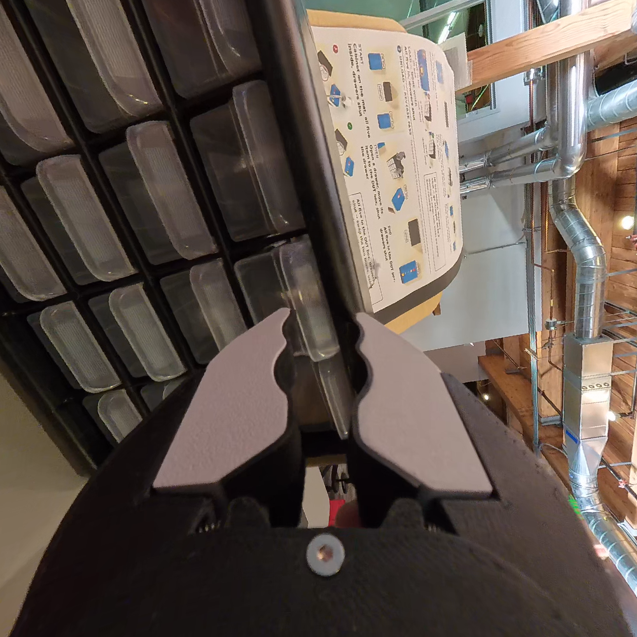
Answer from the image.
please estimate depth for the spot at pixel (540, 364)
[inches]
Around 186.8 in.

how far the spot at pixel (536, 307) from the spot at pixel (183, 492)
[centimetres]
~526.9 cm

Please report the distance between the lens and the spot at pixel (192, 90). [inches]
Roughly 5.4 in.

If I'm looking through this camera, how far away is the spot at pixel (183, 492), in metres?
Depth: 0.060 m.

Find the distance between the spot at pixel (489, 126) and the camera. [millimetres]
The depth is 3406 mm.

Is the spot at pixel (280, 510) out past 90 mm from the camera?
Yes

